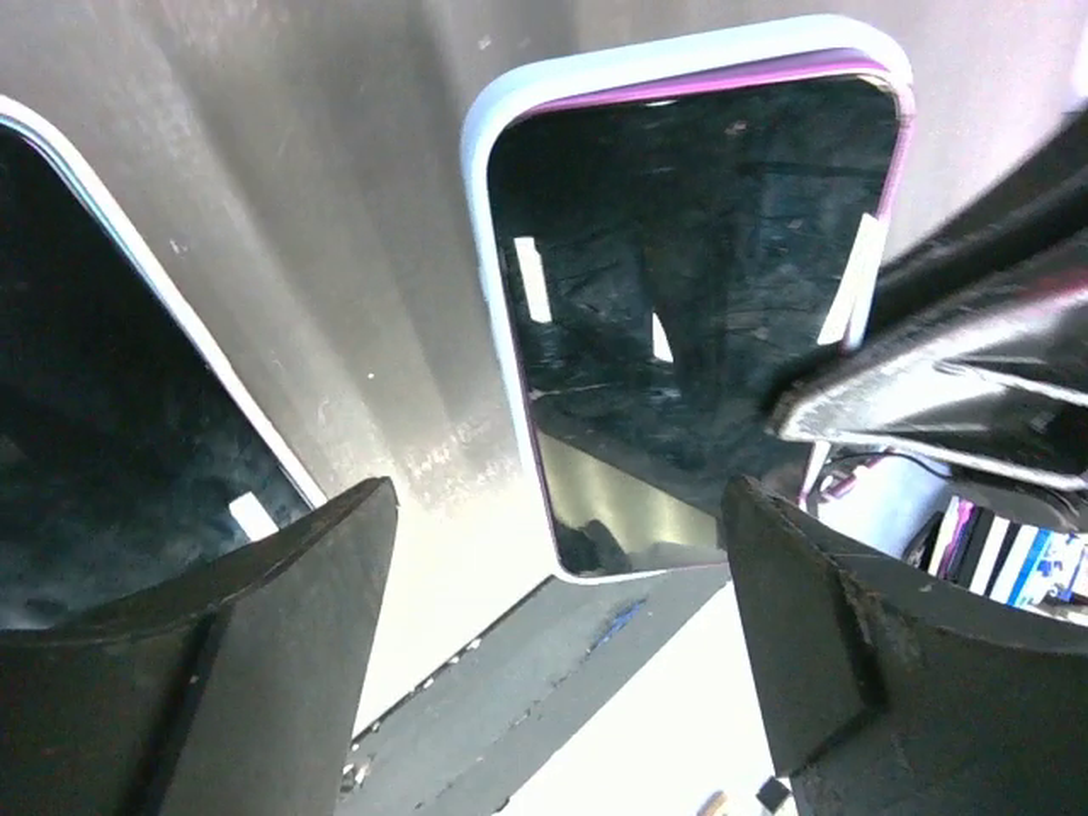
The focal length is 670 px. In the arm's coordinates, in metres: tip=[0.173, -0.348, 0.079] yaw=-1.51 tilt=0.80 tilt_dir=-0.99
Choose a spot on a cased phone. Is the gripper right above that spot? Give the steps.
Cased phone: at (680, 306)
Where the gripper would land: (533, 478)
Error right in the picture ≈ 0.019 m
Error up in the picture ≈ 0.044 m
Picture right, in the arm's axes = (cos(yaw), sin(yaw)) = (cos(-1.51), sin(-1.51)) = (0.061, -0.998)
Picture up, in the arm's axes = (-sin(yaw), cos(yaw)) = (0.998, 0.061)
Move = error right · picture right + error up · picture up = 0.019 · (0.061, -0.998) + 0.044 · (0.998, 0.061) = (0.045, -0.016) m
New position = tip + move = (0.173, -0.348) + (0.045, -0.016) = (0.218, -0.364) m
Length of the move = √(0.045² + (-0.016)²) = 0.048 m
Lined up (within 0.02 m)? 0.048 ≥ 0.02, so no
